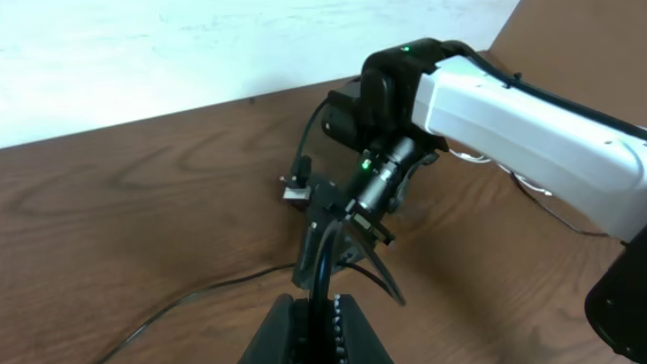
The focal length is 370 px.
point (358, 63) or point (449, 102) farther away:
point (358, 63)
lens-to-point (342, 332) distance:
7.4 cm
point (525, 118) z distance from camera:
26.2 cm
real distance point (537, 52) to point (342, 332):
97.2 cm
